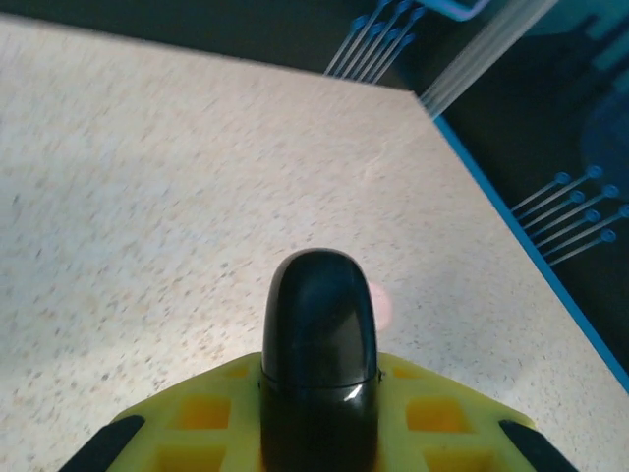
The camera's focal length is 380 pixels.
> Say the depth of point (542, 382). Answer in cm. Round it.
Point (542, 382) sits about 44 centimetres away.
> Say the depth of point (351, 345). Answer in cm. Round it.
Point (351, 345) sits about 7 centimetres away.
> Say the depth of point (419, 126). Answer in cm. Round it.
Point (419, 126) sits about 64 centimetres away.
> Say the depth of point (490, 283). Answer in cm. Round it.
Point (490, 283) sits about 49 centimetres away.
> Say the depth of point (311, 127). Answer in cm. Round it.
Point (311, 127) sits about 46 centimetres away.
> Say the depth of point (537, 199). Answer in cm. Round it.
Point (537, 199) sits about 64 centimetres away.
